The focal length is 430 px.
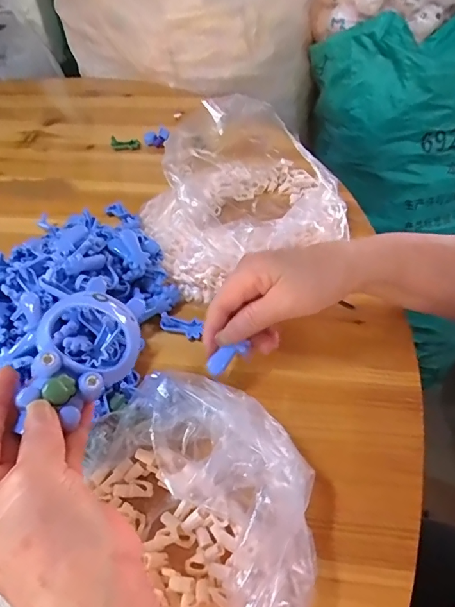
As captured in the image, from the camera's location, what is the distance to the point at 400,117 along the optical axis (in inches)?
27.41

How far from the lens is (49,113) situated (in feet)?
2.314

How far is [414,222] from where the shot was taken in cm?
79.4

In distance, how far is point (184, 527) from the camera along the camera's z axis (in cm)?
26.4

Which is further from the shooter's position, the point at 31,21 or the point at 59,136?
the point at 31,21

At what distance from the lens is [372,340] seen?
354mm

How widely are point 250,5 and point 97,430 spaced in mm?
703

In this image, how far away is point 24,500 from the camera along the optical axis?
0.174 metres

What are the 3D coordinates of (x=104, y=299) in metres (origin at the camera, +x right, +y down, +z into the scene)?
(-0.075, -0.002, 0.261)

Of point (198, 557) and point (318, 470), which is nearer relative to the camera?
point (198, 557)

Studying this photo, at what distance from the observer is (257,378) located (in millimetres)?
339

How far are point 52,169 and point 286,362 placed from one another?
0.451m

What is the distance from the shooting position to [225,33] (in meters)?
0.707

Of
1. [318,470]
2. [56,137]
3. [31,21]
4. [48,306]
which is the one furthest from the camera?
[31,21]

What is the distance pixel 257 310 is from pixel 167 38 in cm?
60.7

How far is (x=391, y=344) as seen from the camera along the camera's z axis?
0.352m

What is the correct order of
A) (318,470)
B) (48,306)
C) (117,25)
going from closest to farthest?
(318,470) < (48,306) < (117,25)

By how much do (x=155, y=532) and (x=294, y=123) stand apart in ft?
2.527

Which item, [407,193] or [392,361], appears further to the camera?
[407,193]

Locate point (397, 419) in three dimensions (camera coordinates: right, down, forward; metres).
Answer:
(0.121, 0.083, 0.307)

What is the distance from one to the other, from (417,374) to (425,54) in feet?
1.869

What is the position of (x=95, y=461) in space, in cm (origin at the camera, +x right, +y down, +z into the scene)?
(-8.8, 10.5, 28.7)

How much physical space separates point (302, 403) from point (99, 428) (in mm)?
146
